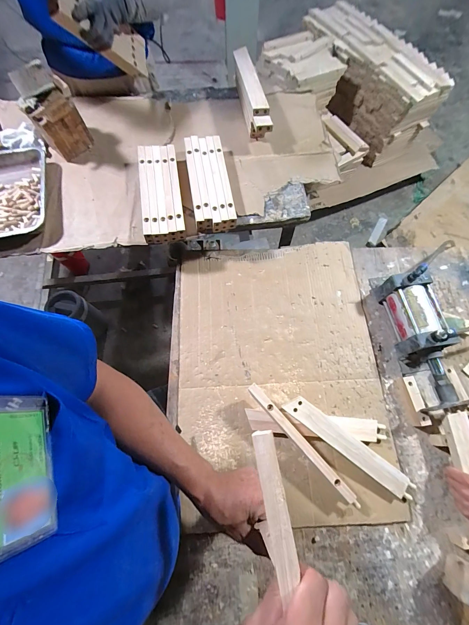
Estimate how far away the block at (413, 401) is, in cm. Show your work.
Endpoints: (404, 377), (422, 427)
Actual size ≈ 12.3 cm
Size in the image = √((422 - 404)² + (427 - 377)²) = 53 px
Focal length ≈ 270 px
Distance = focal length × actual size / size in the image = 270 × 12.3 / 53 = 62.7 cm
